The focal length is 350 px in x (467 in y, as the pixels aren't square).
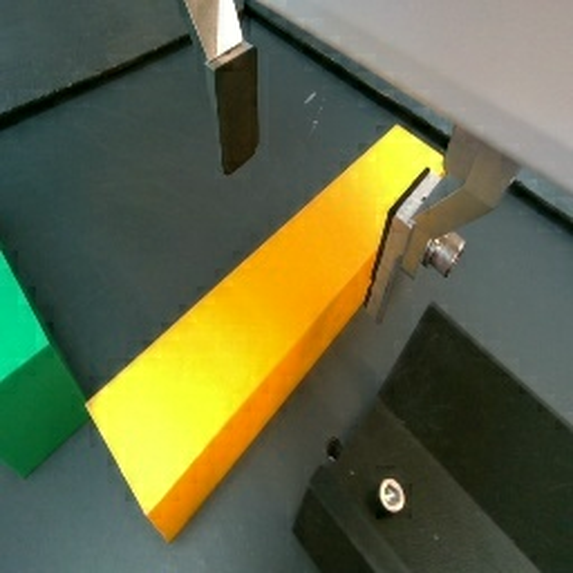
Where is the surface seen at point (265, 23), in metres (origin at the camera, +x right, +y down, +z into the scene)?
(-0.015, -0.199, 0.348)

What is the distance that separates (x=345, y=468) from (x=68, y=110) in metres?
0.267

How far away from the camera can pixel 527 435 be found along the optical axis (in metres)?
0.132

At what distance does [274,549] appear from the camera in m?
0.134

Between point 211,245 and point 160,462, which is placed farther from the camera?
point 211,245

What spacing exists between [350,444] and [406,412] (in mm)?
28

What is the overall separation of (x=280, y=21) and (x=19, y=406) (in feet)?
1.077

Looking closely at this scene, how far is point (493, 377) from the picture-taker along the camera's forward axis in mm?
137

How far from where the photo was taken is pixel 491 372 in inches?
5.40

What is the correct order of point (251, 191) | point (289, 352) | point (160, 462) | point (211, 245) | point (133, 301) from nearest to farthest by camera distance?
point (160, 462)
point (289, 352)
point (133, 301)
point (211, 245)
point (251, 191)

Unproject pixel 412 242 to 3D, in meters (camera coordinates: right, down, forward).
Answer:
(0.042, -0.011, 0.111)

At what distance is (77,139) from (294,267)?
18.7 cm

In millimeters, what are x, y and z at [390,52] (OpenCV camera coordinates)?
(20, -33, 64)

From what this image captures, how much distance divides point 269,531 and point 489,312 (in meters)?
0.150

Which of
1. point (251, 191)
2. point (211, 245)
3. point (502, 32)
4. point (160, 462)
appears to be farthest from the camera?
point (251, 191)

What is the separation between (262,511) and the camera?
14.0 cm

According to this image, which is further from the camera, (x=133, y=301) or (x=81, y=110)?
(x=81, y=110)

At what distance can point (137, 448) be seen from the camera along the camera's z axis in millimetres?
112

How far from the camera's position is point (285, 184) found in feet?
0.777

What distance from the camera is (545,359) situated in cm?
18.5

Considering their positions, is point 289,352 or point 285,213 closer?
point 289,352

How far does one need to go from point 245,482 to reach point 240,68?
123mm

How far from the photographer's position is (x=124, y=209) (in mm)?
215
